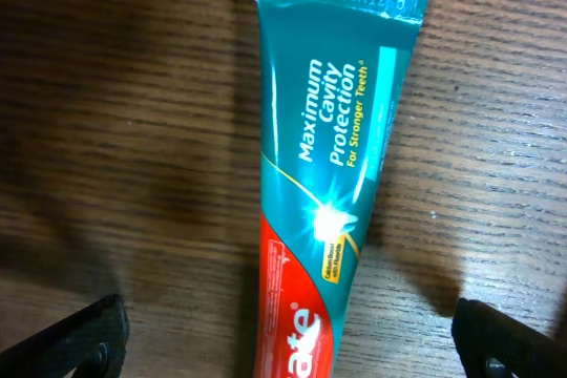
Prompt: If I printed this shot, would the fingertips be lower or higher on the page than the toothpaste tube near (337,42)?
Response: Lower.

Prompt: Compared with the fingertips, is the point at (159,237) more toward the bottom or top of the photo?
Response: Top.

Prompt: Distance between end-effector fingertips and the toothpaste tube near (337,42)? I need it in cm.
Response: Approx. 7.0 cm.

